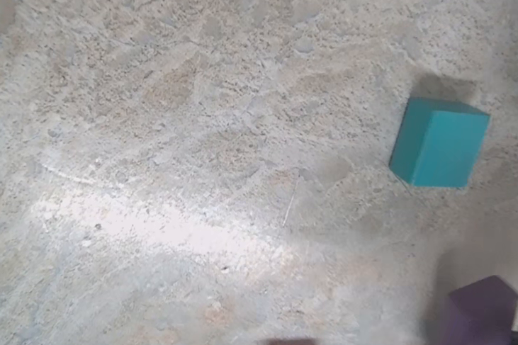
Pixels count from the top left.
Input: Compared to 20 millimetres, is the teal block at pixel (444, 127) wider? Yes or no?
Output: Yes.
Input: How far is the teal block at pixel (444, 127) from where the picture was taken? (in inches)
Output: It's roughly 7.1 inches from the lens.
